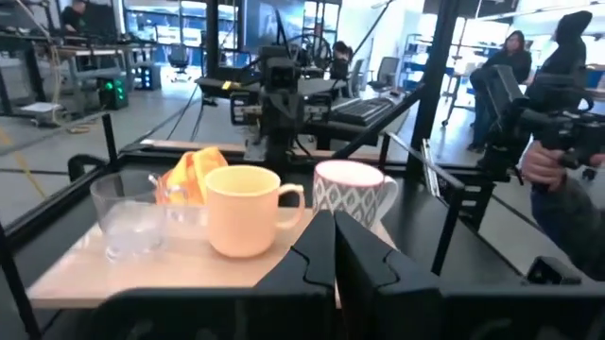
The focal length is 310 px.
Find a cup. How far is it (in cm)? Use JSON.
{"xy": [252, 204], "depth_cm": 33.1}
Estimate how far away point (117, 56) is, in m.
5.488
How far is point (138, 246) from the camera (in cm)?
35.1
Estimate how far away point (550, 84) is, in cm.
69.3
